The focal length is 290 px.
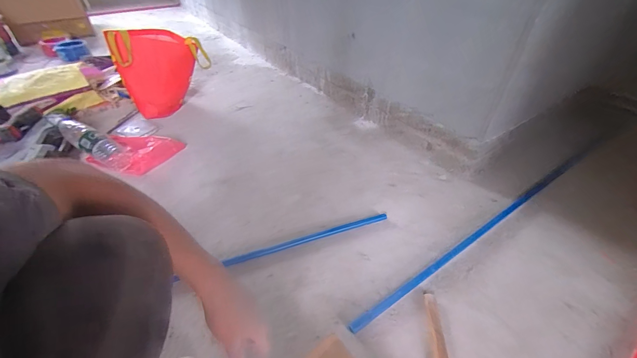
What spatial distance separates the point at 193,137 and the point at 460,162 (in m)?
1.081

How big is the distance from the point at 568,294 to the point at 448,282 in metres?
0.285

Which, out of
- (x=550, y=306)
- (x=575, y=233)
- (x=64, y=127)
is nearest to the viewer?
(x=550, y=306)

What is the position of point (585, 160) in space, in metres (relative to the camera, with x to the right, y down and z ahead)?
(1.006, -0.071, 1.101)

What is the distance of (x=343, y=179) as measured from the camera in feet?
3.484

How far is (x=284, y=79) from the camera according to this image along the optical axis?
1.764 metres

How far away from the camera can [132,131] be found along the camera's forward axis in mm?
1295

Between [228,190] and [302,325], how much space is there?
0.540 m

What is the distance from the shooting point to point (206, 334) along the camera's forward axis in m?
0.661

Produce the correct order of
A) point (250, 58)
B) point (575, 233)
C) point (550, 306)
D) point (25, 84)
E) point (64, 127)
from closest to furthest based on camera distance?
point (550, 306), point (575, 233), point (64, 127), point (25, 84), point (250, 58)

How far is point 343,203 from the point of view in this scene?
96.9 centimetres

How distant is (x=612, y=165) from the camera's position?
3.558ft

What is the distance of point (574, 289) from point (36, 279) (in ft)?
3.358

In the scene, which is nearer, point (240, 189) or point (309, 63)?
point (240, 189)

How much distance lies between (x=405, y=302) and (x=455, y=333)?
4.80 inches

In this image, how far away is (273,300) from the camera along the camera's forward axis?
2.360 feet

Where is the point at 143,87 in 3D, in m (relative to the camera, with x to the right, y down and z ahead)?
(-0.812, -0.422, 1.355)

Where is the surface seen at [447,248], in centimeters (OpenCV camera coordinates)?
(36.7, 19.8, 83.5)

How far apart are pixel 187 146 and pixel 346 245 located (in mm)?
789

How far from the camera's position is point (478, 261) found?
81.3 centimetres

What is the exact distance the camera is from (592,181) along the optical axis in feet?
3.369

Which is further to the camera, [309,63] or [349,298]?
[309,63]
